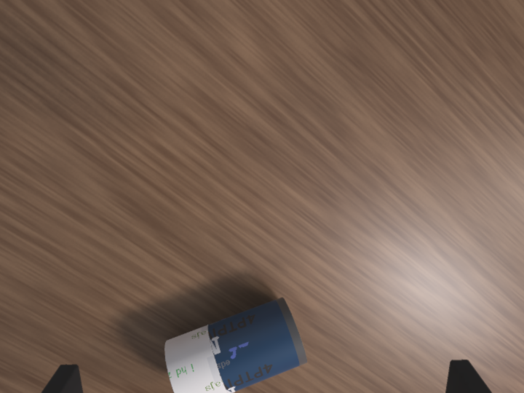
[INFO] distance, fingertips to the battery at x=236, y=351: 0.089 metres
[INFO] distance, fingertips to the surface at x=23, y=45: 0.163 metres
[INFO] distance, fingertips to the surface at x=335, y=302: 0.131 metres
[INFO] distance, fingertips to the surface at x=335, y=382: 0.154 metres
